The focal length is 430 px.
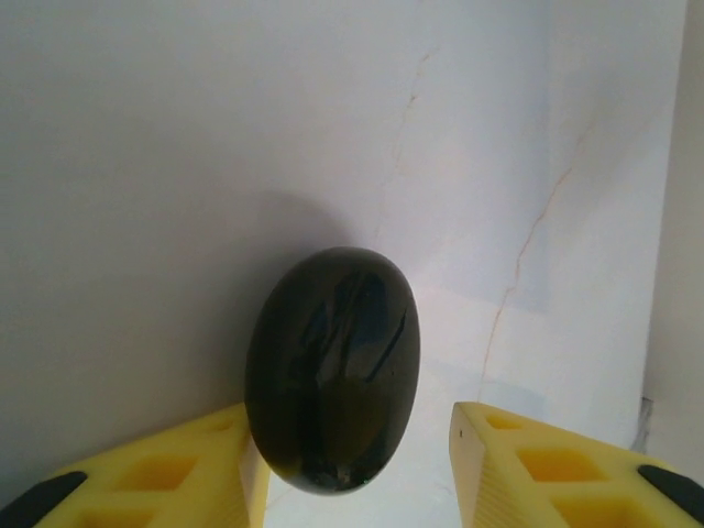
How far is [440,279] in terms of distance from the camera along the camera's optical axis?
138 millimetres

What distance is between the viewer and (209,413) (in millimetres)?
85

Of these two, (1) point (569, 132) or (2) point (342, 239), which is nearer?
(2) point (342, 239)

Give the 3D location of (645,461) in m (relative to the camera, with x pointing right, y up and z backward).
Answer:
(0.046, -0.031, -0.068)

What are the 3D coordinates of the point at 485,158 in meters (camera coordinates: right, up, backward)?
(0.045, 0.035, -0.146)

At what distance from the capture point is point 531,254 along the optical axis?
0.611 feet

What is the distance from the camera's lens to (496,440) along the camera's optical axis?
74mm

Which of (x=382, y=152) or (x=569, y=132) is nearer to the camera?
(x=382, y=152)

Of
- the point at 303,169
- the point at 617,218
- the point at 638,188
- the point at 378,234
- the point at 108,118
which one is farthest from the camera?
the point at 638,188

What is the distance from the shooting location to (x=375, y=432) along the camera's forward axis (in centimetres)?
8.1

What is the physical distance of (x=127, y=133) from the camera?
0.067 meters

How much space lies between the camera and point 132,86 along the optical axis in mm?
66

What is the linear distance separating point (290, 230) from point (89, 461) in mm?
54

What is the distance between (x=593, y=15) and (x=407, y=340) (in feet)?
0.632

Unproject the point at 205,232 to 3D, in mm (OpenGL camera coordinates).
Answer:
(-27, 6, -79)

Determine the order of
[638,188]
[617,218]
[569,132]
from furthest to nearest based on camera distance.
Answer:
[638,188], [617,218], [569,132]

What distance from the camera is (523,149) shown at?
0.164m

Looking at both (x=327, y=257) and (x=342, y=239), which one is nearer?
(x=327, y=257)

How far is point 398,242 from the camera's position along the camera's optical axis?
120 millimetres

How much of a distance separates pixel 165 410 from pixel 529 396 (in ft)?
0.607

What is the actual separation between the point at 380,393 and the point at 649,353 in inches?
20.34

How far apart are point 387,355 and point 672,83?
0.371 m
